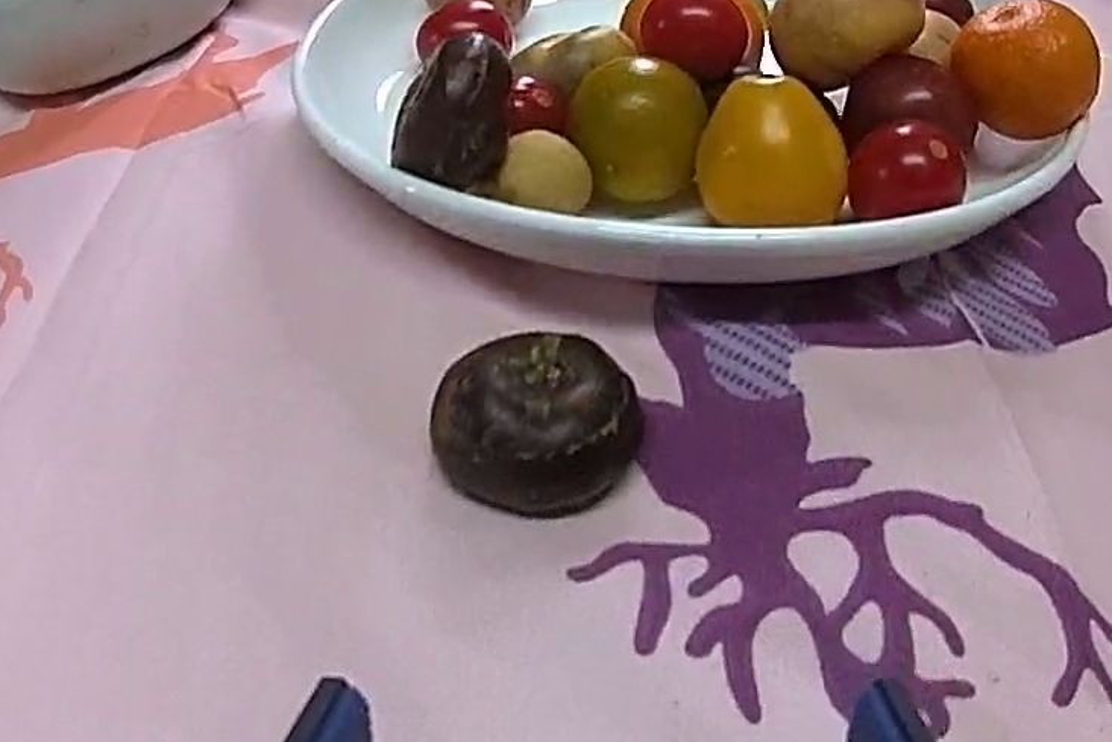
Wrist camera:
[request] If the white plate located at (357, 67) must leave the photo by the nearest side, which way does it travel, right or left?
[reply] left
[request] Which side of the white plate located at (357, 67) would you tap to send it toward the middle of the picture, right or left?
[reply] left
